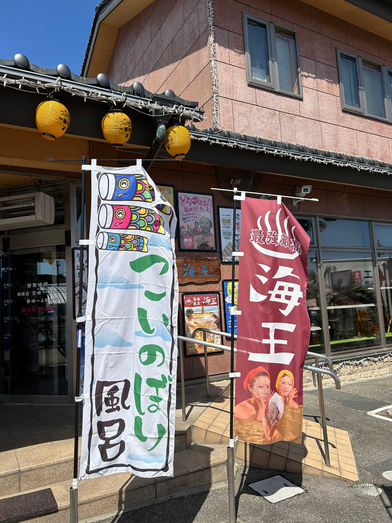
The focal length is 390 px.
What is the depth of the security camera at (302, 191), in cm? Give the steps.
Edge pixels: (294, 191), (311, 191)
Physical size ≈ 29.7 cm
Size in the image = 311 − 294 = 17 px
Distance = focal length × physical size ÷ size in the image = 390 × 29.7 ÷ 17 = 681.4 cm
